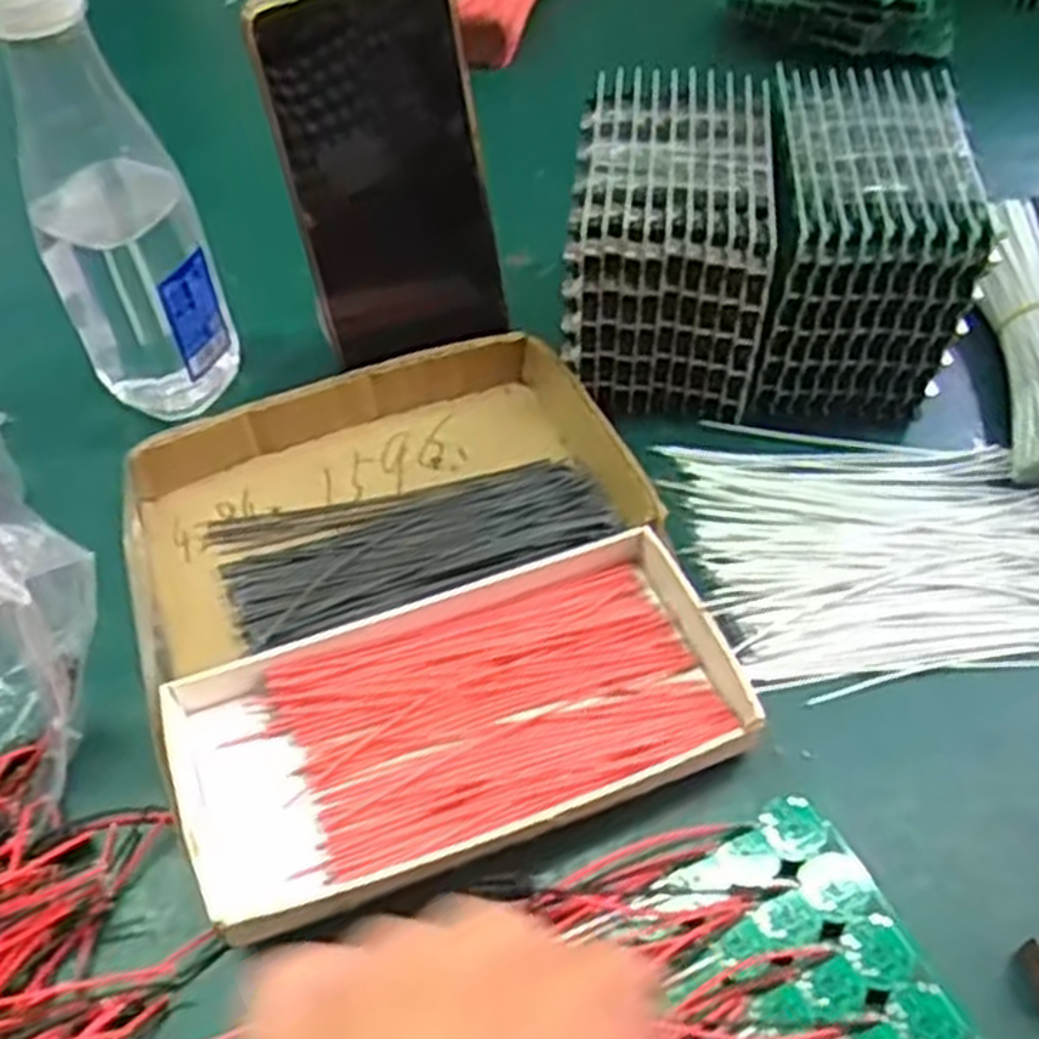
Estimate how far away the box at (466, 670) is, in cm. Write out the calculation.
Edge pixels: (149, 703), (666, 507)
Real size ≈ 21.1 cm
Apparent size = √((666 − 149)² + (703 − 507)²) = 553 px
Focal length ≈ 1050 px
Distance = focal length × real size ÷ apparent size = 1050 × 21.1 ÷ 553 = 40.1 cm
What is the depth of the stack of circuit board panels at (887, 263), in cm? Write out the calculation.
Edge pixels: (889, 64), (866, 420)
Real size ≈ 15.5 cm
Apparent size = √((889 − 866)² + (420 − 64)²) = 357 px
Distance = focal length × real size ÷ apparent size = 1050 × 15.5 ÷ 357 = 45.6 cm
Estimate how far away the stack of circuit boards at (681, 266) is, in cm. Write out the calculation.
Edge pixels: (684, 70), (657, 414)
Real size ≈ 15.0 cm
Apparent size = √((684 − 657)² + (414 − 70)²) = 345 px
Distance = focal length × real size ÷ apparent size = 1050 × 15.0 ÷ 345 = 45.7 cm
